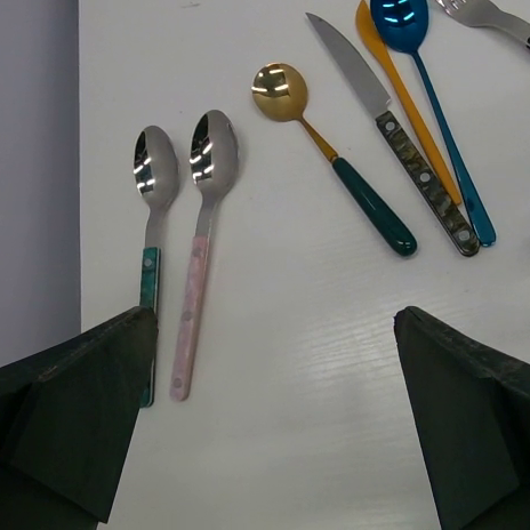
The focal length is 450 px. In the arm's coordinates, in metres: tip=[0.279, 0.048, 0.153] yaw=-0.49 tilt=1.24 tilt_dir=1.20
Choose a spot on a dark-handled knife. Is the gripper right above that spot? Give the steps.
Dark-handled knife: pixel (359, 73)
Going straight down, the gripper lands at: (358, 359)
Gap right in the picture ≈ 0.015 m
Gap up in the picture ≈ 0.206 m
Picture right, in the arm's axes = (cos(yaw), sin(yaw)) = (cos(-0.49), sin(-0.49)) = (0.882, -0.471)
Picture up, in the arm's axes = (-sin(yaw), cos(yaw)) = (0.471, 0.882)
Move = gap right · picture right + gap up · picture up = 0.015 · (0.882, -0.471) + 0.206 · (0.471, 0.882) = (0.110, 0.175) m
Target = tip + move = (0.279, 0.048) + (0.110, 0.175) = (0.389, 0.223) m
Length of the move = √(0.110² + 0.175²) = 0.207 m
Lined up (within 0.02 m)? 0.207 ≥ 0.02, so no
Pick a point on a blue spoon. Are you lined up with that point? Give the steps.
Blue spoon: pixel (399, 9)
Going straight down, the gripper lands at: (358, 359)
Gap right in the picture ≈ 0.049 m
Gap up in the picture ≈ 0.238 m
Picture right, in the arm's axes = (cos(yaw), sin(yaw)) = (cos(-0.49), sin(-0.49)) = (0.882, -0.471)
Picture up, in the arm's axes = (-sin(yaw), cos(yaw)) = (0.471, 0.882)
Move = gap right · picture right + gap up · picture up = 0.049 · (0.882, -0.471) + 0.238 · (0.471, 0.882) = (0.155, 0.187) m
Target = tip + move = (0.279, 0.048) + (0.155, 0.187) = (0.434, 0.235) m
Length of the move = √(0.155² + 0.187²) = 0.243 m
Lined up (within 0.02 m)? 0.243 ≥ 0.02, so no
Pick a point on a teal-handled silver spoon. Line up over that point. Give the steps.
Teal-handled silver spoon: pixel (155, 161)
Going straight down, the gripper lands at: (358, 359)
Gap right in the picture ≈ -0.141 m
Gap up in the picture ≈ 0.152 m
Picture right, in the arm's axes = (cos(yaw), sin(yaw)) = (cos(-0.49), sin(-0.49)) = (0.882, -0.471)
Picture up, in the arm's axes = (-sin(yaw), cos(yaw)) = (0.471, 0.882)
Move = gap right · picture right + gap up · picture up = -0.141 · (0.882, -0.471) + 0.152 · (0.471, 0.882) = (-0.053, 0.200) m
Target = tip + move = (0.279, 0.048) + (-0.053, 0.200) = (0.226, 0.248) m
Length of the move = √((-0.053)² + 0.200²) = 0.207 m
Already lined up (within 0.02 m)? 0.207 ≥ 0.02, so no
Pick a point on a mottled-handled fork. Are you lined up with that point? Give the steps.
Mottled-handled fork: pixel (460, 1)
Going straight down, the gripper lands at: (358, 359)
Gap right in the picture ≈ 0.092 m
Gap up in the picture ≈ 0.248 m
Picture right, in the arm's axes = (cos(yaw), sin(yaw)) = (cos(-0.49), sin(-0.49)) = (0.882, -0.471)
Picture up, in the arm's axes = (-sin(yaw), cos(yaw)) = (0.471, 0.882)
Move = gap right · picture right + gap up · picture up = 0.092 · (0.882, -0.471) + 0.248 · (0.471, 0.882) = (0.198, 0.175) m
Target = tip + move = (0.279, 0.048) + (0.198, 0.175) = (0.477, 0.223) m
Length of the move = √(0.198² + 0.175²) = 0.264 m
Lined up (within 0.02 m)? 0.264 ≥ 0.02, so no
